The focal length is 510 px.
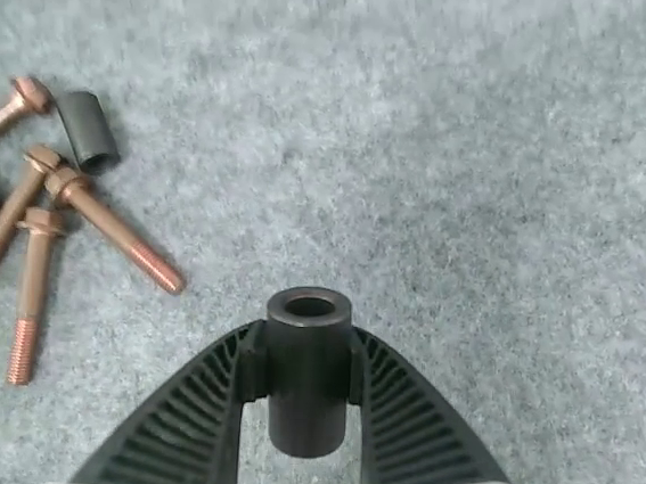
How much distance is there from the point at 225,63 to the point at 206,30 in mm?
21

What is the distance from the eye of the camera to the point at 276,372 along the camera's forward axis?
0.12m

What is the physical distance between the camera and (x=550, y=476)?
0.20 meters

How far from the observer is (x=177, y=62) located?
255 mm

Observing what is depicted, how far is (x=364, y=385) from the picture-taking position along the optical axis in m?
0.11

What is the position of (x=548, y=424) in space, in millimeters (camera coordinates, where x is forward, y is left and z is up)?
(206, -92, -74)

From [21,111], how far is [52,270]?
3.01 inches

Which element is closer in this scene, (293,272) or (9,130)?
(293,272)

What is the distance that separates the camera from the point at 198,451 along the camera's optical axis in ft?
0.29

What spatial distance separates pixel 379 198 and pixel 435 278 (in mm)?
44

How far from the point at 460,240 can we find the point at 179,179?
131 mm

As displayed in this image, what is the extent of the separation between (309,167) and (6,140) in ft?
0.48

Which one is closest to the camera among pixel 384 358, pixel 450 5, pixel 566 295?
pixel 384 358

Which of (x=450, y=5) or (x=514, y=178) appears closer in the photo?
(x=514, y=178)

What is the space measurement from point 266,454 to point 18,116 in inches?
7.55

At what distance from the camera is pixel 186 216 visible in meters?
0.24

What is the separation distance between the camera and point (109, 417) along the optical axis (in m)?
0.22

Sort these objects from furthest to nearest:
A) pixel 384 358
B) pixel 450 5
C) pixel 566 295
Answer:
1. pixel 450 5
2. pixel 566 295
3. pixel 384 358

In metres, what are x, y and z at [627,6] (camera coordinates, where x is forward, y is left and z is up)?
(0.244, -0.145, 0.113)

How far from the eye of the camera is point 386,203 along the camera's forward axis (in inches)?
9.11

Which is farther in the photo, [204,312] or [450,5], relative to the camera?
[450,5]

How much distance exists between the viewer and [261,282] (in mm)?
227

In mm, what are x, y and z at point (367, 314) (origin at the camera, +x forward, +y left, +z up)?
(221, -19, -32)
